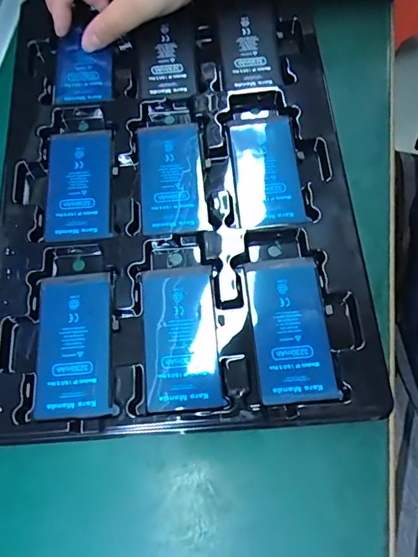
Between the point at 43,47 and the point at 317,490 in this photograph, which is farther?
the point at 43,47

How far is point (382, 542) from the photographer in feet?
0.773

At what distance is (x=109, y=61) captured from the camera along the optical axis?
351 mm

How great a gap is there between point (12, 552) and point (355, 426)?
195 mm

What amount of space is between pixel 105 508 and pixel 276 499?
0.092 metres

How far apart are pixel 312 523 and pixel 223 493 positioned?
48mm

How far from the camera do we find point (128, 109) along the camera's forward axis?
31.6 cm

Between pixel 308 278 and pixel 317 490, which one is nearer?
pixel 317 490

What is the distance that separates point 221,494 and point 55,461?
0.306 ft

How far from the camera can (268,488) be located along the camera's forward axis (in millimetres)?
246

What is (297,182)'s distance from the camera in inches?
11.89

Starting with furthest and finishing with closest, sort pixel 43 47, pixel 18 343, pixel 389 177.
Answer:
pixel 43 47 > pixel 389 177 > pixel 18 343

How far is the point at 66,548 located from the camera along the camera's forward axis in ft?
0.784

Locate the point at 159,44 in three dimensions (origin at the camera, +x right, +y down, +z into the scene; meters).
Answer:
(-0.038, -0.177, 0.338)

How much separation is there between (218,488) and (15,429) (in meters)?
0.114

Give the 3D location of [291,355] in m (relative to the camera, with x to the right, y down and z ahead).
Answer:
(0.047, 0.044, 0.263)

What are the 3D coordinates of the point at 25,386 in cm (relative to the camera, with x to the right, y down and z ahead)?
(-10.4, 6.1, 25.5)

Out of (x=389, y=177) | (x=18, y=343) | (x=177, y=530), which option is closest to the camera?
(x=177, y=530)

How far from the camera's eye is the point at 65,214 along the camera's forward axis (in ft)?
0.974

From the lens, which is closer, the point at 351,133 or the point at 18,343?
the point at 18,343

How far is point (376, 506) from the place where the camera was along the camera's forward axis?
0.241m

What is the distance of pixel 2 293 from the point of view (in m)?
0.274

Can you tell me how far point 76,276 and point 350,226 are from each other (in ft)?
0.569
